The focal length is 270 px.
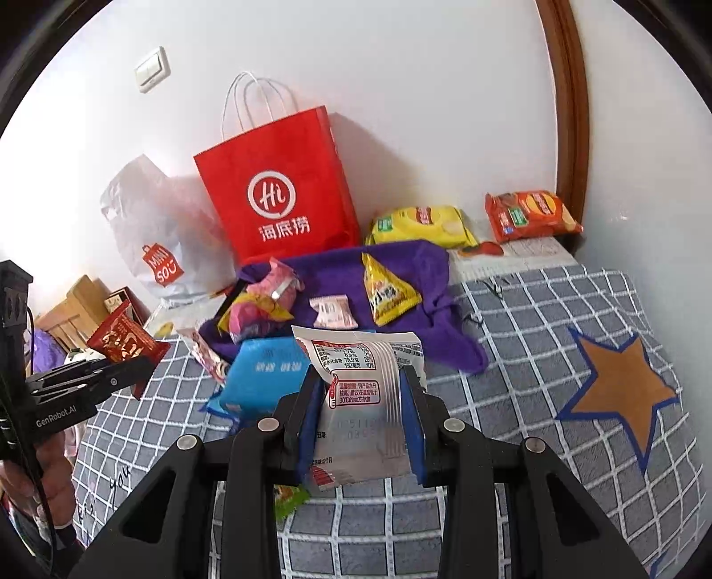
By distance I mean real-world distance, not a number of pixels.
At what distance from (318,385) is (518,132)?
0.572 metres

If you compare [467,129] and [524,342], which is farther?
[467,129]

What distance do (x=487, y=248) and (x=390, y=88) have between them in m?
0.333

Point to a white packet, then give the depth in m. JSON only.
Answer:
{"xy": [360, 392], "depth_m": 0.101}

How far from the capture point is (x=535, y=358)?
25.1cm

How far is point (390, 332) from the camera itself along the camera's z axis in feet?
1.064

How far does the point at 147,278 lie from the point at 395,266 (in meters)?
0.522

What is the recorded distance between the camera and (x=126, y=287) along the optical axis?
671mm

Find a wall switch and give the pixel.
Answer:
(153, 69)

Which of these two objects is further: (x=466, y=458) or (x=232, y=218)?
(x=232, y=218)

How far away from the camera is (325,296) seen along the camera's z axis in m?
0.417

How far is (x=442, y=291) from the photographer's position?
0.311m

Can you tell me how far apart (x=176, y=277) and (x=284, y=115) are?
374 mm

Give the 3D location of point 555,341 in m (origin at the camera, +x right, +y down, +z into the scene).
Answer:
(0.223, 0.045, 0.258)

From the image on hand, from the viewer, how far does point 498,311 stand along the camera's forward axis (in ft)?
1.030

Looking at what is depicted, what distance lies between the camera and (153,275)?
0.458 m

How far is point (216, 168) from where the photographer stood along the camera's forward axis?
0.367 meters

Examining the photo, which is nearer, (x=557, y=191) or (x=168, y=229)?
(x=168, y=229)

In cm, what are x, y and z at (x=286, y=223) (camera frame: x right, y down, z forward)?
(-12.9, -13.4, 44.0)
